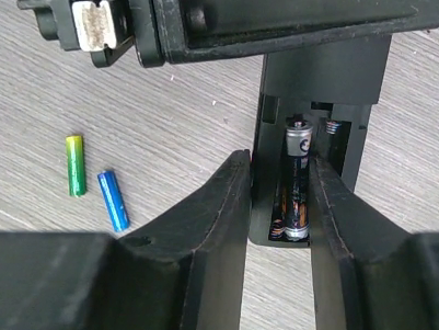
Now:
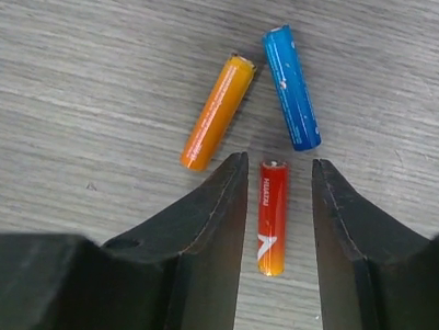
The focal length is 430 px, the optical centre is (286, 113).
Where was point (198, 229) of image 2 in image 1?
on the gripper
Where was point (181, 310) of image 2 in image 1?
on the gripper
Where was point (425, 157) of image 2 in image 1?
out of view
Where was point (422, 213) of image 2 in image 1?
out of view
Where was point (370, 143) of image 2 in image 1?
out of view
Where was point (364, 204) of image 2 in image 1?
on the gripper
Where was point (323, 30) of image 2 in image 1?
out of view
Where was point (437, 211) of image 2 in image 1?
out of view
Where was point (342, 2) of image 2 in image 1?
out of view
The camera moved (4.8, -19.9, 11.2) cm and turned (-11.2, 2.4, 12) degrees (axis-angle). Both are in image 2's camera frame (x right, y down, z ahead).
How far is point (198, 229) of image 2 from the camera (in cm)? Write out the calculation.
In image 1: it moves with the camera, so can't triangulate
Estimated depth: about 8.3 cm
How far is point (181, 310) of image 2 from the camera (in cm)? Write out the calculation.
In image 1: it moves with the camera, so can't triangulate
Estimated depth: about 5.6 cm
